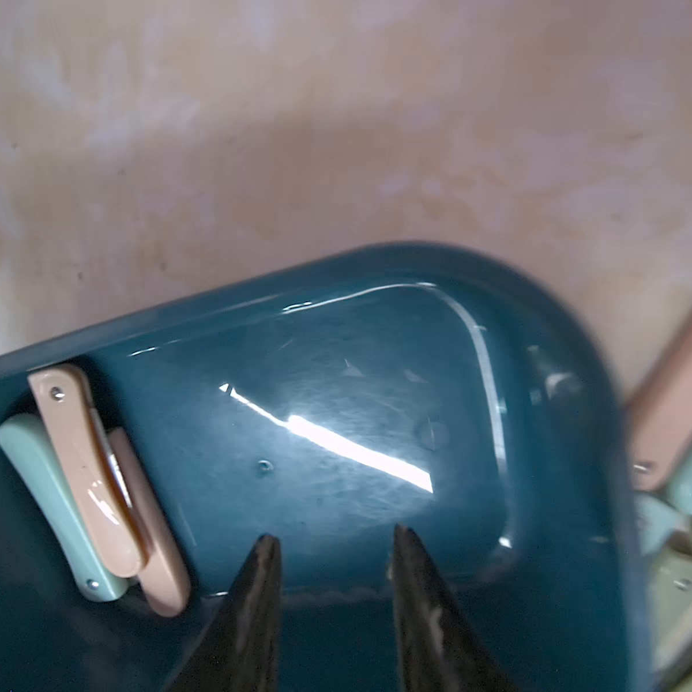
required lateral move for the mint fruit knife at (51,497) ... Left
the pink fruit knife at (82,467) left-right offset from the jaws ... 0.113 meters to the left
L/R offset from the gripper to the storage box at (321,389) ... 0.009 meters to the left
